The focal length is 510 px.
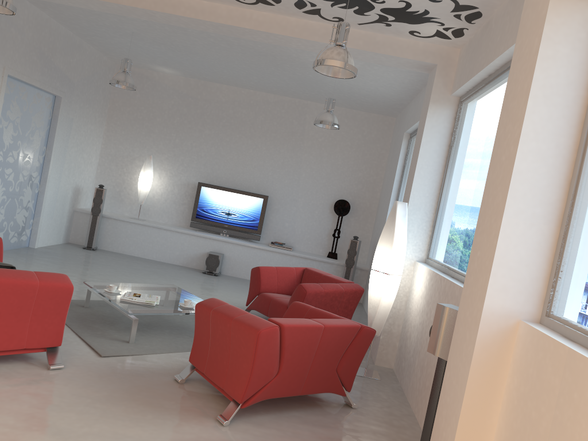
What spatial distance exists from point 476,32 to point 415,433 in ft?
12.0

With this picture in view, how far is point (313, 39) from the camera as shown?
546 cm

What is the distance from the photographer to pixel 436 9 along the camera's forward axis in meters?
4.54

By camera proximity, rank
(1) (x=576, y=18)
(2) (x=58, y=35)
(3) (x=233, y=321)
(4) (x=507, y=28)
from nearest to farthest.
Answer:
(1) (x=576, y=18)
(3) (x=233, y=321)
(4) (x=507, y=28)
(2) (x=58, y=35)

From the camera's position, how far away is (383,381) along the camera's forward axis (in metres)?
5.04

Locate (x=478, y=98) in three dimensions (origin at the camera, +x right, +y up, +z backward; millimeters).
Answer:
(1738, 1149, -4794)

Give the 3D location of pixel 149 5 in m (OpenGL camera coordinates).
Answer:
(-1.57, 2.33, -5.52)

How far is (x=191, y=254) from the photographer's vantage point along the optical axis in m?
9.33

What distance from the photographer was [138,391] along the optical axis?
369 cm

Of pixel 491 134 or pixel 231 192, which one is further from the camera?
pixel 231 192

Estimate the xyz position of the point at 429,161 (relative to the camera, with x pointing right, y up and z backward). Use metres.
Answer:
(1.45, 0.63, -5.45)

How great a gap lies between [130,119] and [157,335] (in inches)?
239

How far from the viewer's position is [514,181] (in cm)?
267

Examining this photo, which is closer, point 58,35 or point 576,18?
point 576,18

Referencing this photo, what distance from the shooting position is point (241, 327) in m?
3.52

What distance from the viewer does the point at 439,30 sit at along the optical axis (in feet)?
16.4

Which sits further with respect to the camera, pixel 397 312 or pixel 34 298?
pixel 397 312

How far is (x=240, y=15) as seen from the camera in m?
5.48

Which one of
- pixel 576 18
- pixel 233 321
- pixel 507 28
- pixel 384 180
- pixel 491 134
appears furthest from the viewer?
pixel 384 180

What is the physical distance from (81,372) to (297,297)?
8.21 ft

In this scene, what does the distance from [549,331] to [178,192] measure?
27.2 ft

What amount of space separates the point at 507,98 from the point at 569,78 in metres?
0.38

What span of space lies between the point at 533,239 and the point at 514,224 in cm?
13
